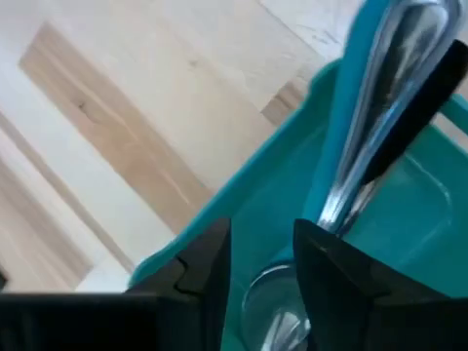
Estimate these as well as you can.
Prompt: Which way in the frame, right or left, does the metal spoon at pixel (380, 107) need to be nudged to align with the gripper?
Response: Left

Prompt: Assess: does a 2 cm forward motion of the gripper take the fingertips past the dark-handled utensil at pixel (429, 93)? (yes/no)
Response: Yes

Prompt: Which way, right or left, must a person slide the dark-handled utensil at pixel (429, 93) in this image to put it in line with the gripper?
Response: Left

